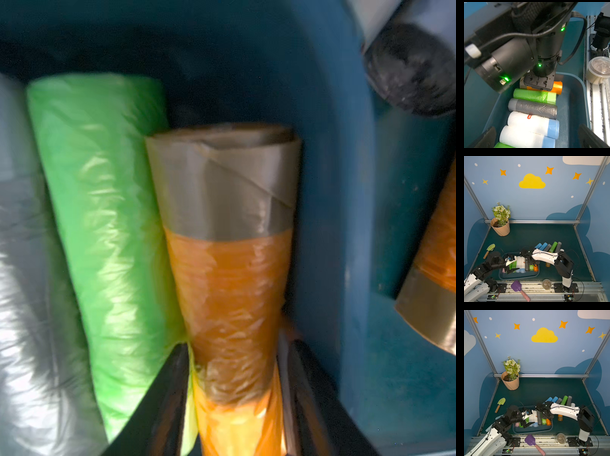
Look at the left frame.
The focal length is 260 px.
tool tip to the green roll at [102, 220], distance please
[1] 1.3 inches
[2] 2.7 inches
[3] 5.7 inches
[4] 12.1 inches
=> [2] 2.7 inches
